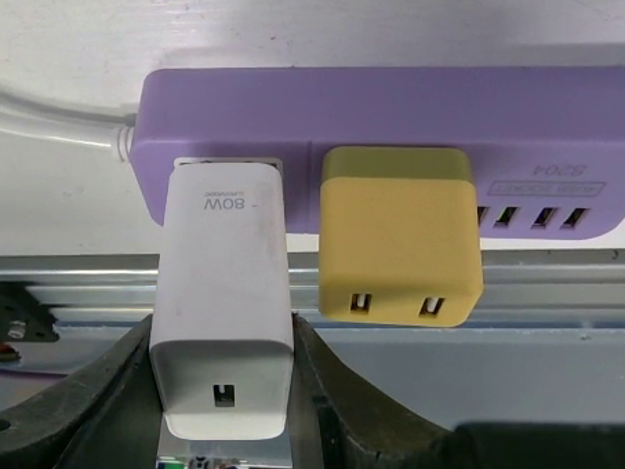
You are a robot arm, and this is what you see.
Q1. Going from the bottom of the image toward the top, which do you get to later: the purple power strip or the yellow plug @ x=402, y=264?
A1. The purple power strip

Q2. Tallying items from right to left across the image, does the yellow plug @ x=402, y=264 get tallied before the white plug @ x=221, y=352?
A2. Yes

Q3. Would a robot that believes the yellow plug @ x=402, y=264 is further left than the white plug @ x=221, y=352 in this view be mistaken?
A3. Yes

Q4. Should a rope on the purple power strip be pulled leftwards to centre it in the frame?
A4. Yes

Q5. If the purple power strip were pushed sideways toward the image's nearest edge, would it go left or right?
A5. Right

